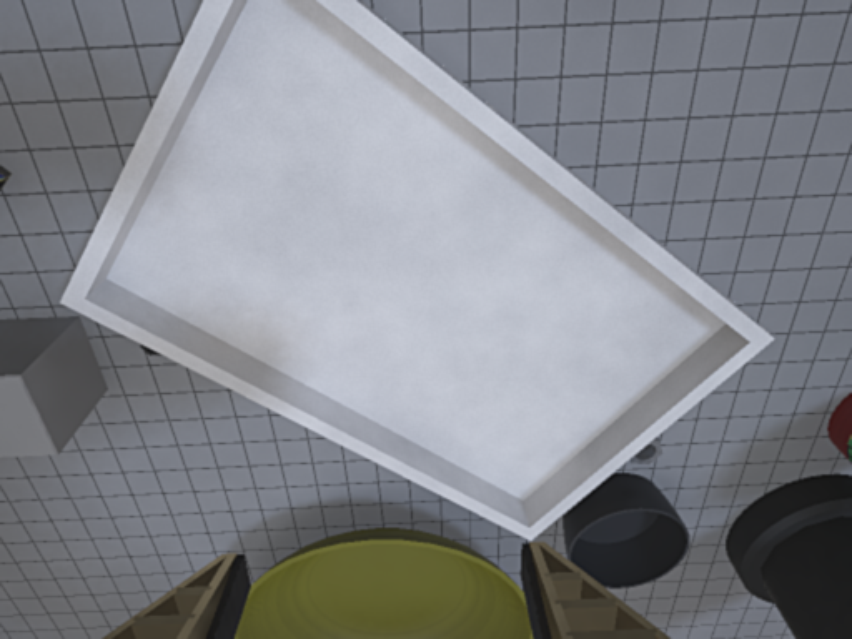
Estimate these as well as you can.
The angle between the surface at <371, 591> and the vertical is 90°.
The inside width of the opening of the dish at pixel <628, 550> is 0.059 metres.
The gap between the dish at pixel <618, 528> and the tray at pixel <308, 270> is 0.009 metres.
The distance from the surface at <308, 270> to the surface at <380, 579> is 0.200 metres.
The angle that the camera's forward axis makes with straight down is 30°.
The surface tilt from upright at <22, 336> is 0°.
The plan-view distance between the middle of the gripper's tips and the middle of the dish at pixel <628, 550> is 0.191 metres.
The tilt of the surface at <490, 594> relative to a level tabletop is 37°.
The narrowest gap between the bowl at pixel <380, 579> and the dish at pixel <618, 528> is 0.027 metres.
